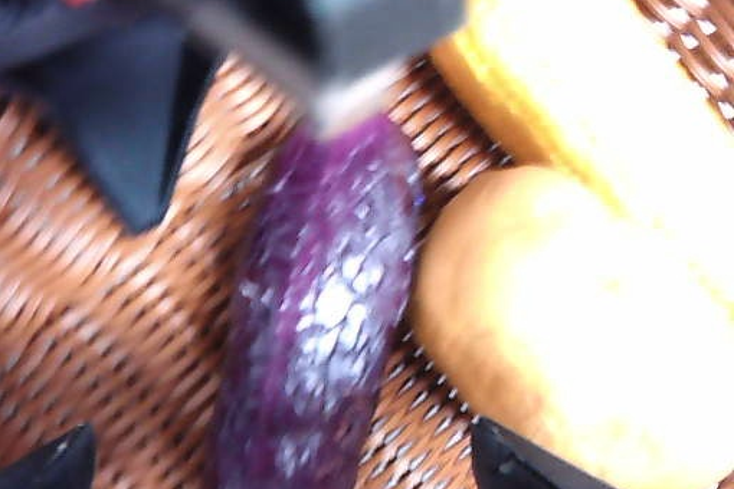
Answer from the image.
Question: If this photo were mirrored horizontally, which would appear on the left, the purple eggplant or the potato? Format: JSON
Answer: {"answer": "the potato"}

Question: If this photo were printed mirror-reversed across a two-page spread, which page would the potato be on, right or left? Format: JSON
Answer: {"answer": "left"}

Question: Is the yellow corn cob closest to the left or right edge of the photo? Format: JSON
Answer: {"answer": "right"}

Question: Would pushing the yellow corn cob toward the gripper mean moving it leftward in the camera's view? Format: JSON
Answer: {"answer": "yes"}

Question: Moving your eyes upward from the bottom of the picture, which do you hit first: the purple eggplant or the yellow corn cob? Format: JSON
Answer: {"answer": "the purple eggplant"}

